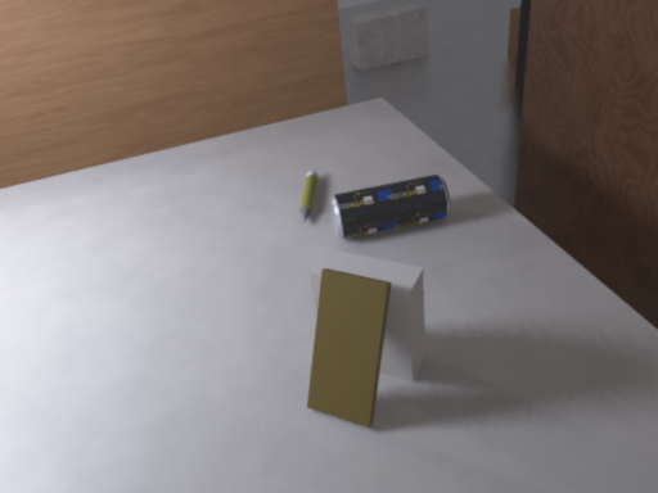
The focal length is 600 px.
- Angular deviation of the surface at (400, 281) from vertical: 90 degrees
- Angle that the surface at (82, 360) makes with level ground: 0 degrees
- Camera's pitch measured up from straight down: 55 degrees
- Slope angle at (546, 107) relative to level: 90 degrees
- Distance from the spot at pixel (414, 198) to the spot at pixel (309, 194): 6 inches
